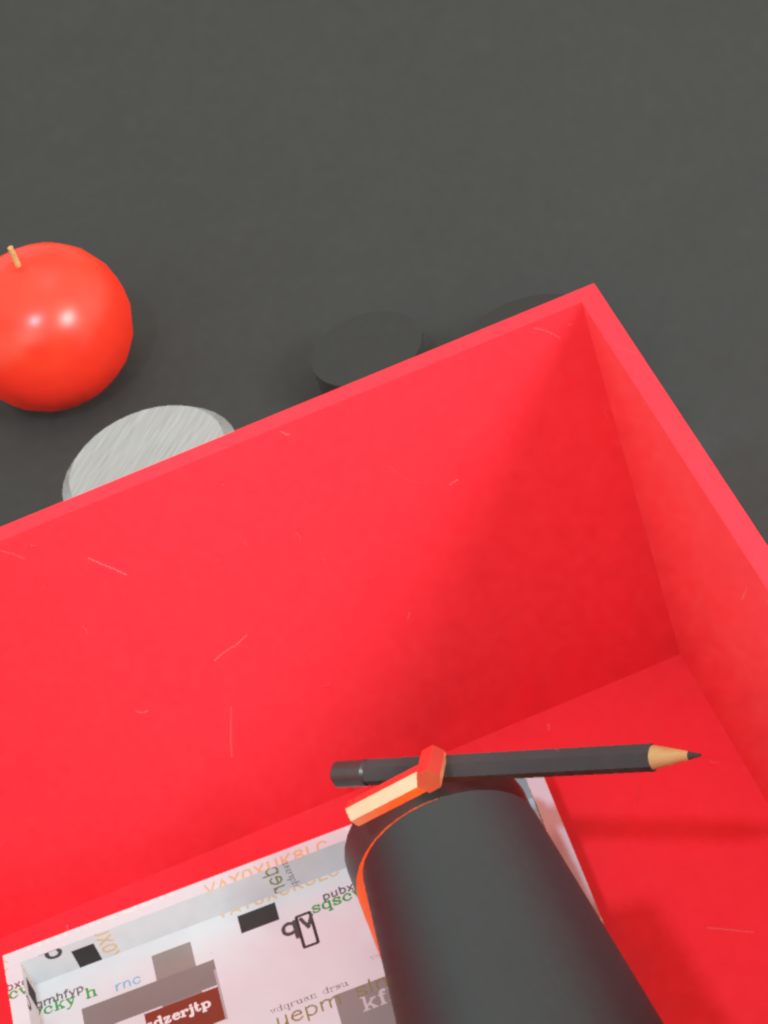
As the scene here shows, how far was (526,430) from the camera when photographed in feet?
2.78

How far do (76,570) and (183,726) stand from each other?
8.3 cm

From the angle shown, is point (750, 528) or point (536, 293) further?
point (536, 293)

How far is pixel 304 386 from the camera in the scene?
1.11 metres

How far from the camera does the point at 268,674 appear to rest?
2.885 ft

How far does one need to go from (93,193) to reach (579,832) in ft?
1.71

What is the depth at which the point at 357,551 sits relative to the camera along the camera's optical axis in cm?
85.8

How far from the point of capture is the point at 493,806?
28.42 inches

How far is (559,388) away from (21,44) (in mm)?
659

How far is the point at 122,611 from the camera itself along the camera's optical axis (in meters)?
0.84

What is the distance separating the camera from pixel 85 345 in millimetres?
1106

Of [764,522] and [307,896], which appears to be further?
[764,522]

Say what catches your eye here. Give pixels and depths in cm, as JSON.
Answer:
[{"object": "hex key", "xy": [399, 788], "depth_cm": 80.2}]

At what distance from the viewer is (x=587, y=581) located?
896mm

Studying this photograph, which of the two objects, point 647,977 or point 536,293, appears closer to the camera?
point 647,977

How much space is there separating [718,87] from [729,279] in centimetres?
14.7

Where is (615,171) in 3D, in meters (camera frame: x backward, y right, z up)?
(-1.167, 0.106, 0.156)

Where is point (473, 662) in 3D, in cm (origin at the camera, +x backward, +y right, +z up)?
(-90.3, 3.2, -5.3)
